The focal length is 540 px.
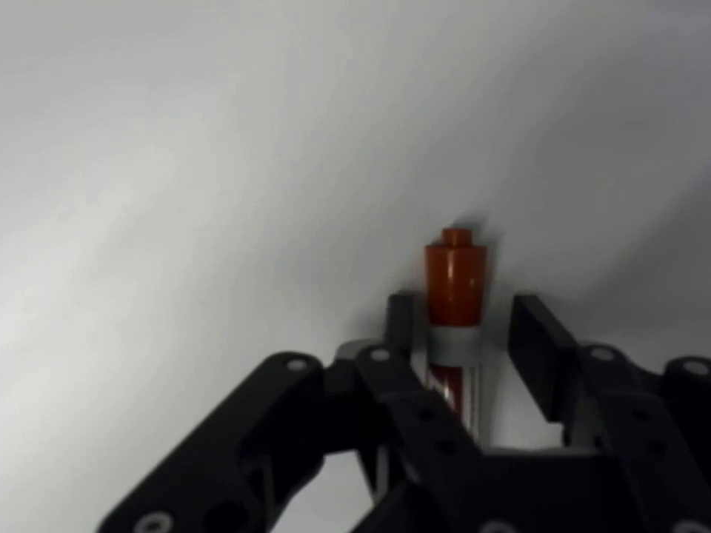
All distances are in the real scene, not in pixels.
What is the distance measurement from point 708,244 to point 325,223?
0.117 metres

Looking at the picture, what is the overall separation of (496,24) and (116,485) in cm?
18.0

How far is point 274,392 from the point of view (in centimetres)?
10.9

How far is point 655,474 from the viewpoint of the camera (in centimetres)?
8.0

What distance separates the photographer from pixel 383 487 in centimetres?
10.5

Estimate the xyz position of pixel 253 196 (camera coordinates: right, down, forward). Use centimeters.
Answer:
(-3.0, -2.1, 16.2)

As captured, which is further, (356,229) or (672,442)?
(356,229)

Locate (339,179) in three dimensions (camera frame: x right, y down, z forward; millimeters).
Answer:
(-5, -26, 162)

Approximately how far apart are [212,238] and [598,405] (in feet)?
0.370

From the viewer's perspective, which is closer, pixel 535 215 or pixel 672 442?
pixel 672 442

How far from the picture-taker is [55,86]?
157mm

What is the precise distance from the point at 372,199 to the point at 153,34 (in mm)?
78

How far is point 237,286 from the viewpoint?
0.164 meters

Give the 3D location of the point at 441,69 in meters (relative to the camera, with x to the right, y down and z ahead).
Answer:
(0.025, -0.058, 0.159)

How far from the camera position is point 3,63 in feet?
0.513

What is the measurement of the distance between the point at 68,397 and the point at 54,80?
0.094 m

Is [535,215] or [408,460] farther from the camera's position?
[535,215]

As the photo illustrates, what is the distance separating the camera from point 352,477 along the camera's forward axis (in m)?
0.170

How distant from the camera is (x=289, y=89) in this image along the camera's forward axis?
0.159 metres

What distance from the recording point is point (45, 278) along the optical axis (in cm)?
16.3
